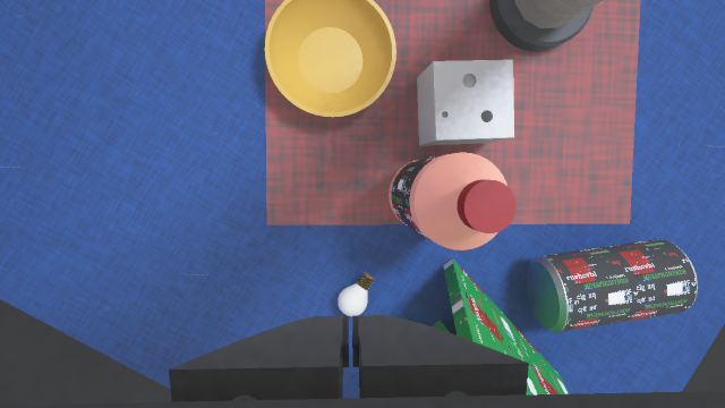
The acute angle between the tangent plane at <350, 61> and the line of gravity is 90°.
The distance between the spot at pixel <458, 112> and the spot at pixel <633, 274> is 0.198 meters.
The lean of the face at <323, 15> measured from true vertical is 44°.
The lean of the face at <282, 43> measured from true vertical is 38°.
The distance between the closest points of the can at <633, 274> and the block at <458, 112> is 0.109 meters.
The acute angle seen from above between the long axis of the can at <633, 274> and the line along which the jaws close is 7°.
